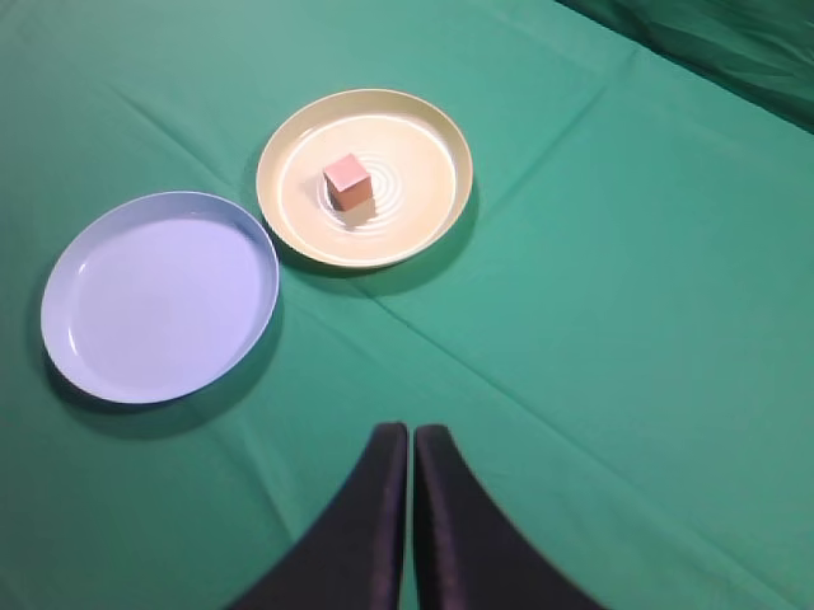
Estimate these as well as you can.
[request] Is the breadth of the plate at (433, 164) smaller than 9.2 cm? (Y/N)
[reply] N.
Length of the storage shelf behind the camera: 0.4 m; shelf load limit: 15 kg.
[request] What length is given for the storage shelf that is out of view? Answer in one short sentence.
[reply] The storage shelf is given as 0.4 m long.
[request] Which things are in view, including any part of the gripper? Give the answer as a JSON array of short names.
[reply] ["purple plate", "cream plate", "pink block", "green cloth", "dark gripper fingers"]
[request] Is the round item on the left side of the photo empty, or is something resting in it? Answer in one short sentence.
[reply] It is empty.
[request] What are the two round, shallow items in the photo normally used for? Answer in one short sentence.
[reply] They are normally used for holding or serving food.
